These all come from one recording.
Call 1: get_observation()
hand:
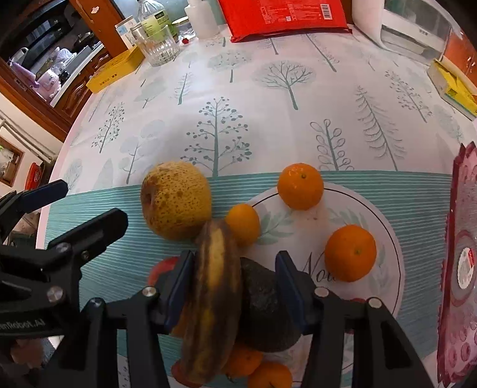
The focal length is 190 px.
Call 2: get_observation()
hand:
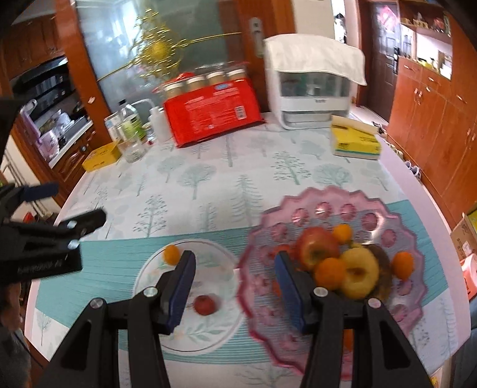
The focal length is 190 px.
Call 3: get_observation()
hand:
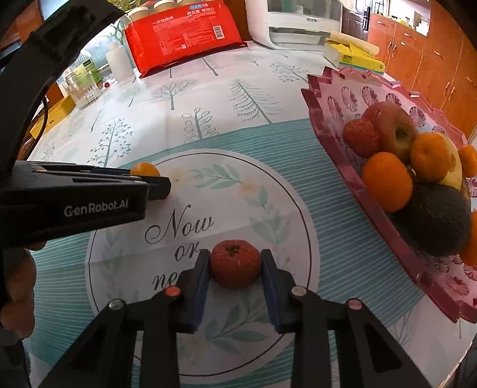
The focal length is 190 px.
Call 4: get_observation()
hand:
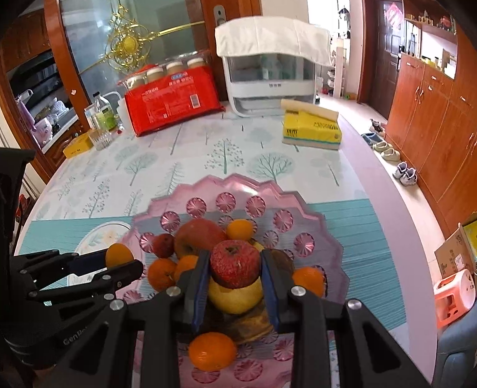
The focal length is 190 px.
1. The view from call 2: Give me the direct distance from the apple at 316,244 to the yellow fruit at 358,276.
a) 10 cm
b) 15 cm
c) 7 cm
c
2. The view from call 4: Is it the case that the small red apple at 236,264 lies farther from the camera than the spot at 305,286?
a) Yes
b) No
b
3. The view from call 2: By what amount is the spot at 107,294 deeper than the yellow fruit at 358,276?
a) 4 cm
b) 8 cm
b
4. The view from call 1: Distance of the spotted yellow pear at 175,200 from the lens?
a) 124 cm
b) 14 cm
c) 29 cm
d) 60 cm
b
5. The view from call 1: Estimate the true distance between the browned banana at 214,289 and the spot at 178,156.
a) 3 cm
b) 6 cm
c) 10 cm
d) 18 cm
d
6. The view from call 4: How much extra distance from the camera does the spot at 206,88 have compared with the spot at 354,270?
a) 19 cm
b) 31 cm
b
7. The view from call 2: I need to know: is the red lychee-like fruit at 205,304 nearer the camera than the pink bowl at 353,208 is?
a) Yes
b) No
a
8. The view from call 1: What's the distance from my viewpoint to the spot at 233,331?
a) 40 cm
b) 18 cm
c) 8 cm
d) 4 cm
c
